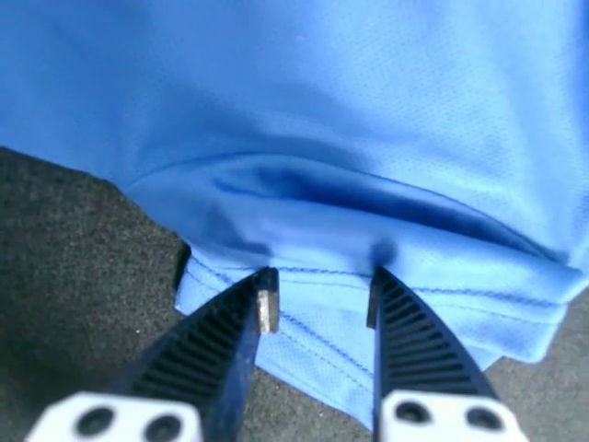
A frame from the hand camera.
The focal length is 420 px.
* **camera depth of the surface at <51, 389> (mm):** 168
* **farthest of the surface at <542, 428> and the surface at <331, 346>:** surface at <542, 428>
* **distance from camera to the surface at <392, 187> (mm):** 131
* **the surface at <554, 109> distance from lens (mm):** 128
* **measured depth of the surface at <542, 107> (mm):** 128
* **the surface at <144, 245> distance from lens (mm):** 148
